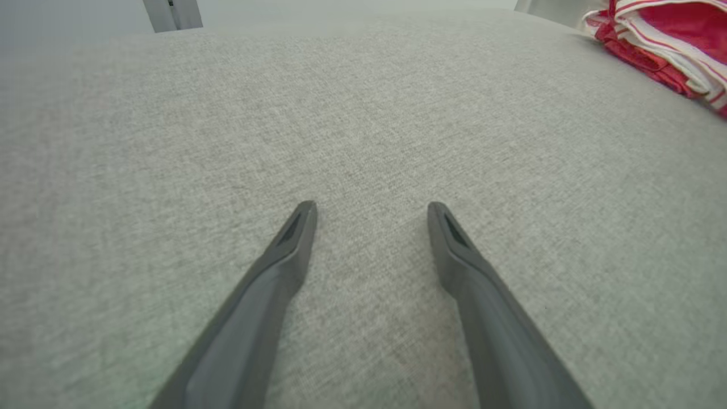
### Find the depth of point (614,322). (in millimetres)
88 millimetres

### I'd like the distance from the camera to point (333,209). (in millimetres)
102 millimetres

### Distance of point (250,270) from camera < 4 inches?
yes

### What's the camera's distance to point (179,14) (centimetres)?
43.5 centimetres

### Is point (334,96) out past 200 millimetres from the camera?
no

